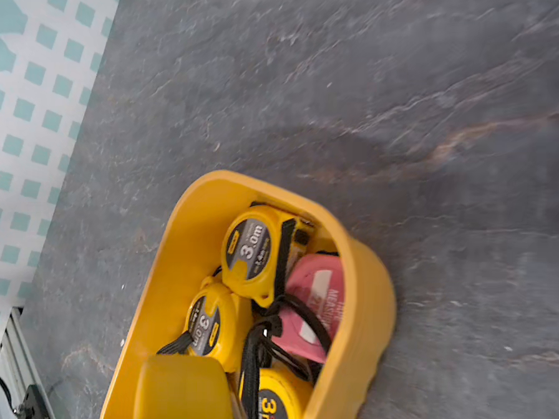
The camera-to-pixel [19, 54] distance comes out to 60.9 centimetres.
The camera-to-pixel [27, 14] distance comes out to 60.6 centimetres.
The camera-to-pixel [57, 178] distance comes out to 70.0 centimetres.
